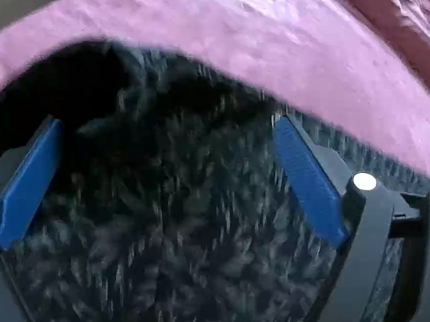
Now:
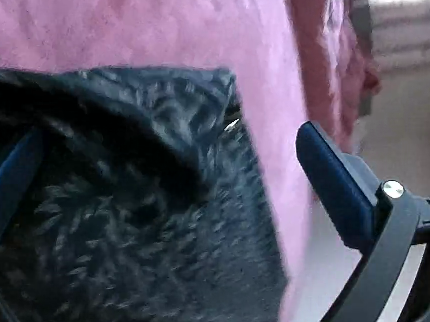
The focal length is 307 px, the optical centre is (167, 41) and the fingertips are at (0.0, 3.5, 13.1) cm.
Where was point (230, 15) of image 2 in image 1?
[275, 55]
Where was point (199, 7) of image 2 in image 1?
[234, 64]
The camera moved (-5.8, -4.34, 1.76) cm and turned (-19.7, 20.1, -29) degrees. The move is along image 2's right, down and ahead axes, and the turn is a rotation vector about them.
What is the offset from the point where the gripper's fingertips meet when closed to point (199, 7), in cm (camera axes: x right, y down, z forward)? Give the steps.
Match in image 1: (234, 64)
Lens distortion: small
Corrected for the turn = (234, 64) rotated by (19.7, -20.1, 29) degrees = (136, -37)
Disparity in x = 136 − 199 = -63 px
Pixels from centre = 136 − 167 = -31 px
Depth = (focal length × move right − pixels from centre × move ahead) / disparity = (307 × (-5.8) − (-31) × 1.76) / (-63) = (-1780.6 − (-54.56)) / (-63) = -1726.04 / (-63) = 27.4 cm
Right of the camera = (x − centre x) × depth / focal length = (199 − 167) × 27.4 / 307 = 2.9 cm
Down from the camera = (y − centre y) × depth / focal length = (7 − 41) × 27.4 / 307 = -3.0 cm
From the fingertips = (right, down, depth) − fingertips = (2.9, -3.0, 27.4) − (0.0, 3.5, 13.1) = (2.9, -6.5, 14.3) cm
Is that point where the fingertips would close? no
